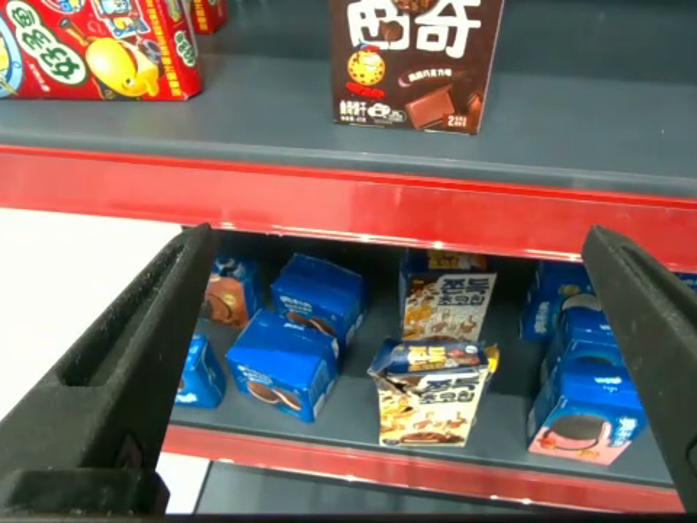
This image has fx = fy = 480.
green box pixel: Not in the image.
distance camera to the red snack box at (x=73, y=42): 28.6 cm.
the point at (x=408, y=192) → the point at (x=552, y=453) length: 41.7 cm.
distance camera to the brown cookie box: 25.3 cm.
